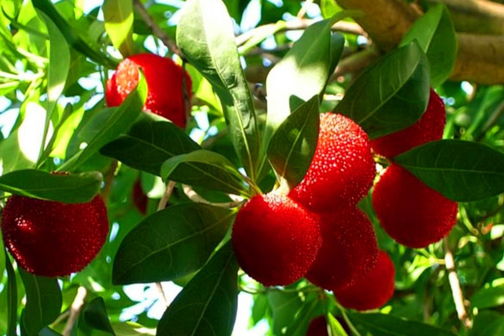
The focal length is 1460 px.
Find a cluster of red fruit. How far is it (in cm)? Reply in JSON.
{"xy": [336, 217], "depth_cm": 41.3}
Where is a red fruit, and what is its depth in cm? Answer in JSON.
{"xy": [337, 167], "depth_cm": 39.4}
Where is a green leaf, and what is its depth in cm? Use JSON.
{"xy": [171, 243], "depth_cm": 40.6}
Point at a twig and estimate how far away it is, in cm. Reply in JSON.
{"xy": [456, 287], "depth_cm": 55.8}
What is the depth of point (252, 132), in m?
0.42
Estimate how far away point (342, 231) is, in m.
0.41
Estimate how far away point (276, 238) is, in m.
0.39
